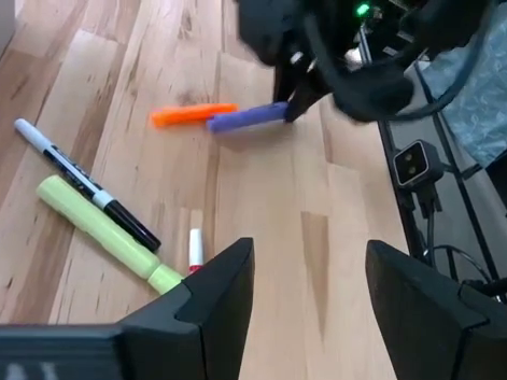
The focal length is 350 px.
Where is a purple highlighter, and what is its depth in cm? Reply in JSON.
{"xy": [248, 117], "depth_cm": 33.8}
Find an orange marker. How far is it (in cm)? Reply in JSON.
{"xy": [193, 114], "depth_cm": 32.8}
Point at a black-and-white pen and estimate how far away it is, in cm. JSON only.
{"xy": [84, 183], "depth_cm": 24.5}
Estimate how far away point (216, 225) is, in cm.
29.0
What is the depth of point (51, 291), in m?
0.21
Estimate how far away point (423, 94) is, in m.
2.59
